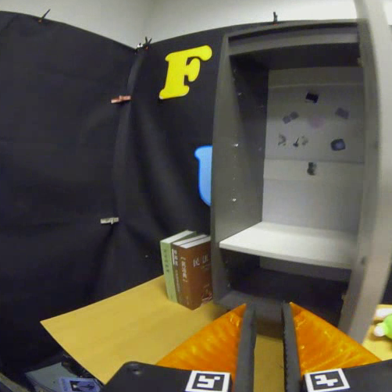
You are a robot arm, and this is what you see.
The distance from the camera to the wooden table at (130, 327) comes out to 454 millimeters.
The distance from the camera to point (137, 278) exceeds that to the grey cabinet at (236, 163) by 525 millimeters.
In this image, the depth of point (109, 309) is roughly 515 millimeters.
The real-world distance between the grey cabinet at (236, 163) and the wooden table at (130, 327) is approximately 425 millimeters.
